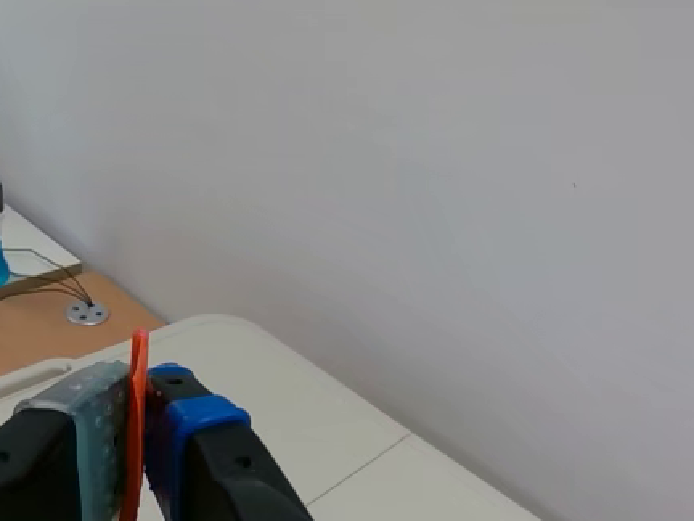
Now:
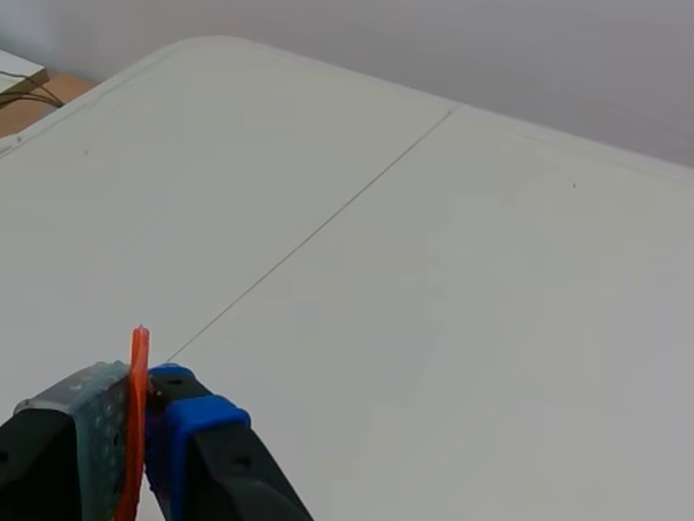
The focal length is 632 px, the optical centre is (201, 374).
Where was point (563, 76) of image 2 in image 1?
[490, 419]
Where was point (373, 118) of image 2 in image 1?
[346, 427]
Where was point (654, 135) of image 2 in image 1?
[549, 482]
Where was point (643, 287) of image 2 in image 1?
out of view
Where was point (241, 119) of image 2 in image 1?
[246, 400]
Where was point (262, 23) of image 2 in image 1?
[273, 301]
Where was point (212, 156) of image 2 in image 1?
hidden
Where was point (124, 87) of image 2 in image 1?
[160, 345]
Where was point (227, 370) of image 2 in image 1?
out of view
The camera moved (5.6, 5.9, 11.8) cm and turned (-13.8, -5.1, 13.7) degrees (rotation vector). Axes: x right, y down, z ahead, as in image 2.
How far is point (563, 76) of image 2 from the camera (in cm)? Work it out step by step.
In image 1: (490, 419)
Lens distortion: too large to triangulate
Depth ≈ 52.7 cm
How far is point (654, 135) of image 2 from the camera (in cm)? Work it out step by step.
In image 1: (549, 482)
Lens distortion: too large to triangulate
Depth ≈ 51.0 cm
